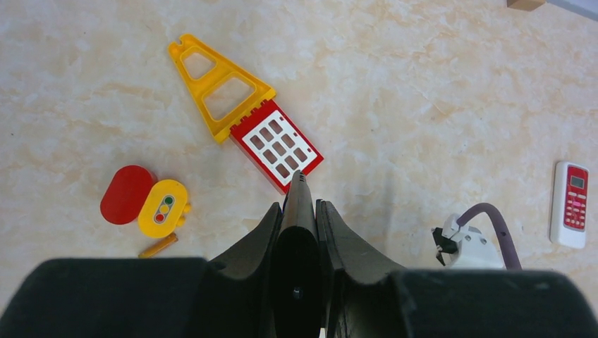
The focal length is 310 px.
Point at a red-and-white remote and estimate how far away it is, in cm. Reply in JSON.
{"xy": [570, 196], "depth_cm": 47.4}
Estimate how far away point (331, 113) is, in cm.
41.0
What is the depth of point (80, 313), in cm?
3.8
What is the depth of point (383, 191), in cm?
41.7
